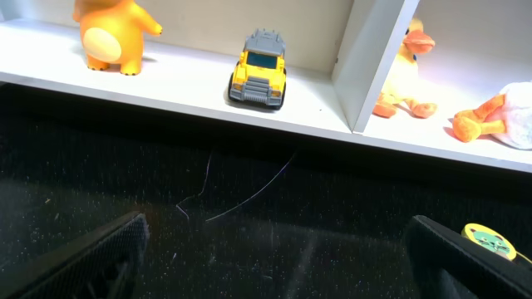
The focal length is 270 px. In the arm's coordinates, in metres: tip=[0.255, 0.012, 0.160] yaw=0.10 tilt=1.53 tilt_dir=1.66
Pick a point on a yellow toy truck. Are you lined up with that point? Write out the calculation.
Yellow toy truck: at (258, 70)
Going straight down, the gripper lands: below the picture
Error right in the picture ≈ -0.018 m
Error up in the picture ≈ 0.223 m
Picture right, in the arm's axes = (cos(yaw), sin(yaw)) = (cos(0.10), sin(0.10)) = (0.995, 0.100)
Picture up, in the arm's axes = (-sin(yaw), cos(yaw)) = (-0.100, 0.995)
Move = error right × picture right + error up × picture up = -0.018 × (0.995, 0.100) + 0.223 × (-0.100, 0.995) = (-0.040, 0.220) m
New position = tip + move = (0.255, 0.012) + (-0.040, 0.220) = (0.215, 0.232) m
Distance to move = √((-0.040)² + 0.220²) = 0.224 m
Lined up (within 0.02 m)? 0.224 ≥ 0.02, so no
